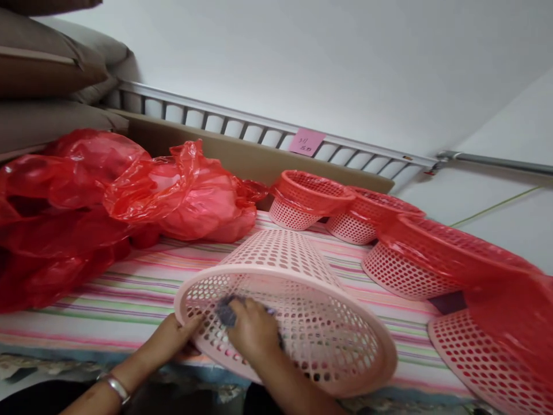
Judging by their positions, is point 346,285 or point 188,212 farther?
point 346,285

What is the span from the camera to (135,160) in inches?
11.98

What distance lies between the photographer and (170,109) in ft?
2.49

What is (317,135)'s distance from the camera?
957 millimetres

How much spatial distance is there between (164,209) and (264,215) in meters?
0.67

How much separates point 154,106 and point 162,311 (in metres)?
1.05

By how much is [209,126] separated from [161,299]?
948 mm

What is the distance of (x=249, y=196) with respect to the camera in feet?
2.68

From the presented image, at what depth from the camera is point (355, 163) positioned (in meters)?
1.14

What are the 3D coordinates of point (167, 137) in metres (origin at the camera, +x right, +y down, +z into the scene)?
(-0.627, -0.545, 0.930)

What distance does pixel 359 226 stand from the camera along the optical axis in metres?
0.86

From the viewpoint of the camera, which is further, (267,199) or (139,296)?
(267,199)

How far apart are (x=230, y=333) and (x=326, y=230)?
2.475 ft

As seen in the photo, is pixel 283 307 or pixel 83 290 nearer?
pixel 83 290

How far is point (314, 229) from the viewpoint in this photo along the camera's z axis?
96.0 centimetres

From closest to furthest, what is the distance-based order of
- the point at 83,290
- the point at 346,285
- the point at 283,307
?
the point at 83,290
the point at 283,307
the point at 346,285

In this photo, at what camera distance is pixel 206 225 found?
1.241 ft

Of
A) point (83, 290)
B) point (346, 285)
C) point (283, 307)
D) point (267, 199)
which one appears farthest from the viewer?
point (267, 199)

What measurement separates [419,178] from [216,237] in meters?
1.35

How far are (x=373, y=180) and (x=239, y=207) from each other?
750 mm

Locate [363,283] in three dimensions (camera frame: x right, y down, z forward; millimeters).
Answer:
(285, 340, 705)

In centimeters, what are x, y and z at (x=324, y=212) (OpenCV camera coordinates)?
(16.7, 2.2, 72.8)

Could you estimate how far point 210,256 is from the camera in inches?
18.93
